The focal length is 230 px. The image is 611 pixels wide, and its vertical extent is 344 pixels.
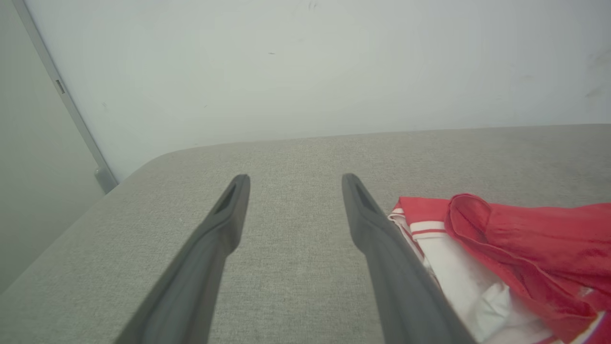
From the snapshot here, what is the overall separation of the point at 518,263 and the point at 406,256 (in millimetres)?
162

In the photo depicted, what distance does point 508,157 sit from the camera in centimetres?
35.1

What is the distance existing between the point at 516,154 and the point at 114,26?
2.929 ft

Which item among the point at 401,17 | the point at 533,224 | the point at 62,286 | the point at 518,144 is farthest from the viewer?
the point at 401,17

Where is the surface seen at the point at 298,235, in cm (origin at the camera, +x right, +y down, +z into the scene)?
(-0.8, 7.9, 25.8)

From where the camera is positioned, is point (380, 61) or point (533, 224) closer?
point (533, 224)

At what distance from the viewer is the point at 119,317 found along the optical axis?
0.654 ft

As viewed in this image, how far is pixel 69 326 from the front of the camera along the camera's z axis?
19.5cm

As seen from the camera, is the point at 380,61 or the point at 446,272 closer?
the point at 446,272

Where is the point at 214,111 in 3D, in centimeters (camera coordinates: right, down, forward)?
(-26.0, -15.0, 66.0)

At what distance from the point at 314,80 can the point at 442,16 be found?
0.323m

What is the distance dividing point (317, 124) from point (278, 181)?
35.0cm

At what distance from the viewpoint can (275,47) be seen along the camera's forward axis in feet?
1.864

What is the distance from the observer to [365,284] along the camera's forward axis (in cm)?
20.8

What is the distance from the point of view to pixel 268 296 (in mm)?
205

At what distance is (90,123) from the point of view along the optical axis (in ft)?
2.274

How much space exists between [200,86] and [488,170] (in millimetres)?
657

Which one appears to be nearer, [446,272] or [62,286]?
[446,272]

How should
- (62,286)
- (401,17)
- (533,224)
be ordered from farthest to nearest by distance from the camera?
1. (401,17)
2. (62,286)
3. (533,224)

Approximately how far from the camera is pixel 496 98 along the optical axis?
60.4 centimetres

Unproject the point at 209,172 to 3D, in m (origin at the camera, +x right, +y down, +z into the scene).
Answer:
(-0.166, 0.014, 0.402)

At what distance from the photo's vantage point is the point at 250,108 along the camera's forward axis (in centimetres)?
65.0

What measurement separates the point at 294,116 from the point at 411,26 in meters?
0.353
